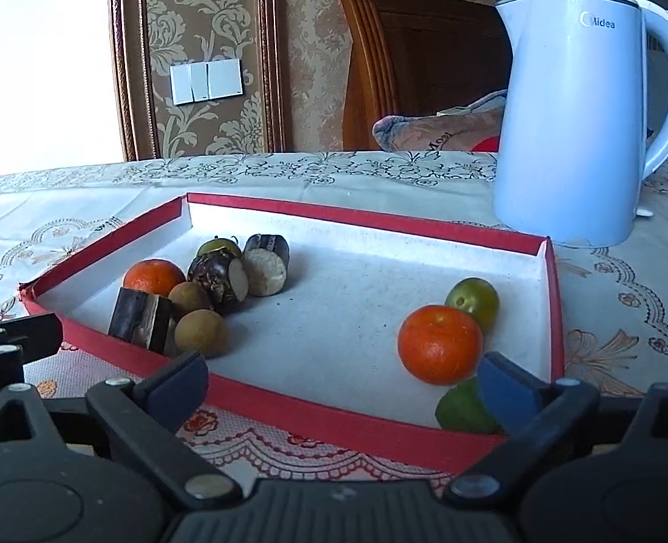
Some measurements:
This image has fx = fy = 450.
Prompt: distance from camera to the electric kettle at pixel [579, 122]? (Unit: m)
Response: 0.331

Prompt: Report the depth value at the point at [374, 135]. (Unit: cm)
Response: 118.3

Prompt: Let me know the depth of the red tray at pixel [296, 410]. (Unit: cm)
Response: 18.5

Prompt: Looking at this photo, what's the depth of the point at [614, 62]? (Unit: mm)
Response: 297

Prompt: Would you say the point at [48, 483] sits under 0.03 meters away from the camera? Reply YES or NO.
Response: NO

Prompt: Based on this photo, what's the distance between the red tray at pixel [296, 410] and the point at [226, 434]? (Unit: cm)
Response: 4.5

